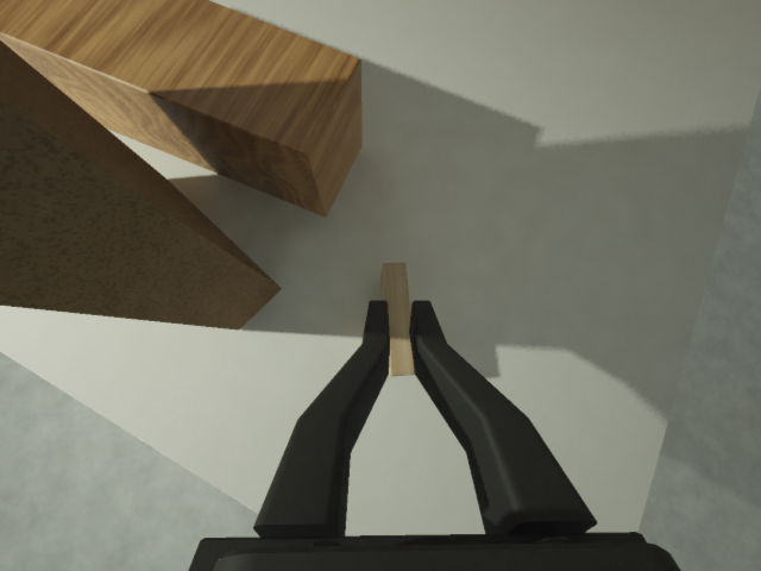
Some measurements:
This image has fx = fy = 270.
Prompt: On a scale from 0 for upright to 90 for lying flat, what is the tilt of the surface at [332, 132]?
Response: 0°.

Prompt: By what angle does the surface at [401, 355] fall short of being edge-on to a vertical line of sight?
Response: 90°.

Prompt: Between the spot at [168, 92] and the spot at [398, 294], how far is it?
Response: 15.2 centimeters.

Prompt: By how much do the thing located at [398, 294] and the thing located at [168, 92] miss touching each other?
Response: 5.6 centimeters.

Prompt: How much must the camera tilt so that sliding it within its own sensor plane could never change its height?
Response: 13°.

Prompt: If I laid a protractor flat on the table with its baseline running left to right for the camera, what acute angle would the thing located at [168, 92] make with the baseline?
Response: 22°.

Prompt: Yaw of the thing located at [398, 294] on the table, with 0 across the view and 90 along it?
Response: 87°.

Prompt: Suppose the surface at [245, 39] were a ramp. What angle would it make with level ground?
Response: 0°.

